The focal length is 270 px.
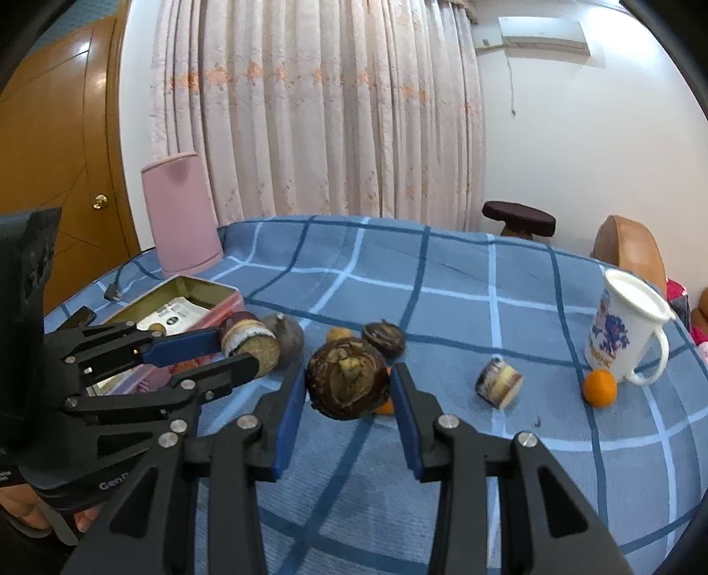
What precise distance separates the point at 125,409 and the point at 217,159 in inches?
44.84

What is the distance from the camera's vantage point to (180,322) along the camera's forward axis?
31.4cm

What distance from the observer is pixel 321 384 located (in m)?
0.11

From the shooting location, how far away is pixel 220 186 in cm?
97.7

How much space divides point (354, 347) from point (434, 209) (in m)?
2.04

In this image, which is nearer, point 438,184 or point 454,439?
point 454,439

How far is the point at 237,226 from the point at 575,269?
0.62 meters

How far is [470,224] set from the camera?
7.367ft

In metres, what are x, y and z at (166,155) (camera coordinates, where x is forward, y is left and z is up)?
(0.748, 0.680, 0.559)

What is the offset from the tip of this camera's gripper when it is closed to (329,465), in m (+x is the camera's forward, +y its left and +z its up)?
(0.032, 0.012, -0.074)

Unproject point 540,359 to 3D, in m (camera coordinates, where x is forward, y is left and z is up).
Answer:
(0.223, -0.201, -0.058)

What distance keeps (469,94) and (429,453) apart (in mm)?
2546

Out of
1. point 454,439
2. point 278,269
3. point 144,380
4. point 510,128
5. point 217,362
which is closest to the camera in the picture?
point 454,439

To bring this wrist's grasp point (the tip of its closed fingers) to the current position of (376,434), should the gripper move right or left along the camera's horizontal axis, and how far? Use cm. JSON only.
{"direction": "right", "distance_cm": 2.1}

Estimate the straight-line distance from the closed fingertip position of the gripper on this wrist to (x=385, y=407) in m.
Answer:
0.08

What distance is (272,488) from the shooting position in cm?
14.4

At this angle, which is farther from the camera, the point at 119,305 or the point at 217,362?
the point at 119,305

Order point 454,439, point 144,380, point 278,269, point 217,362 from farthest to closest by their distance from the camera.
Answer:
1. point 278,269
2. point 144,380
3. point 217,362
4. point 454,439

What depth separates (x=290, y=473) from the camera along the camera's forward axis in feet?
0.51

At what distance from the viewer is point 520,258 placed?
332 millimetres

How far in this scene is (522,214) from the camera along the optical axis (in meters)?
1.58

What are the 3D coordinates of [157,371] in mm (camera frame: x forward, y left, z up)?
(192, 166, -60)

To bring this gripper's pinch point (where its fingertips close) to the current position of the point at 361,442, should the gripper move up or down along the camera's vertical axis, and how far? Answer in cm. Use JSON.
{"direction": "down", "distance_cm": 6.3}

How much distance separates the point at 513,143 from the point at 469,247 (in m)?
2.32

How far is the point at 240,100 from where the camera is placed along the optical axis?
2.829 feet

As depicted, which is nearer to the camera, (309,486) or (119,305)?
(309,486)

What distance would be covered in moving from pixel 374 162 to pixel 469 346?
4.383 feet
